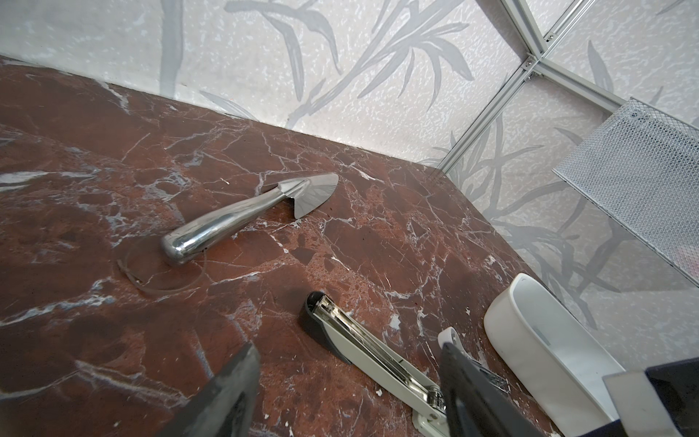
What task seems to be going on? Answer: The gripper seems to be reaching toward an open stapler, perhaps to pick it up or load it.
Distance of pixel (152, 162) from the lens (inches)? Answer: About 10.3 inches
Is the camera closer to pixel (300, 378) than to pixel (59, 138)? Answer: Yes
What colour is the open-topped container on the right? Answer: White
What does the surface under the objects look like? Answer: It is a reddish-brown surface with a marble pattern and pale veins.
What's the distance from my viewpoint to the desk seen at (113, 341) (inches)? Answer: About 6.2 inches
